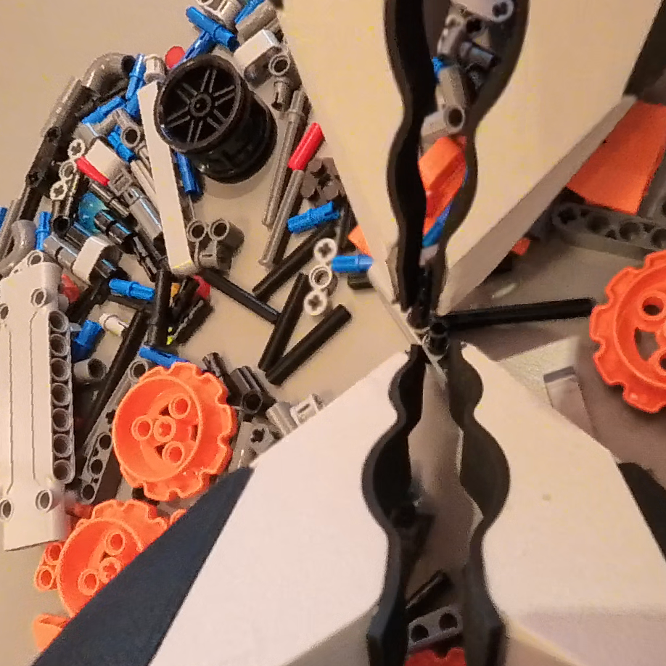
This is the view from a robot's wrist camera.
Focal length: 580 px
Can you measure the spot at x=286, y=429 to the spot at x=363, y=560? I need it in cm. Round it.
about 9 centimeters

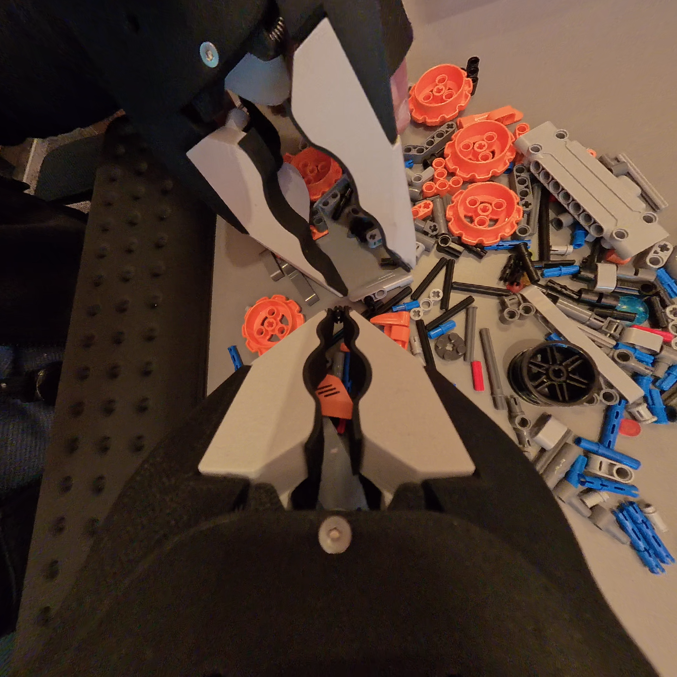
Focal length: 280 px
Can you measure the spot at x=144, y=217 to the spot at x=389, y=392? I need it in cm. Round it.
about 22 centimeters

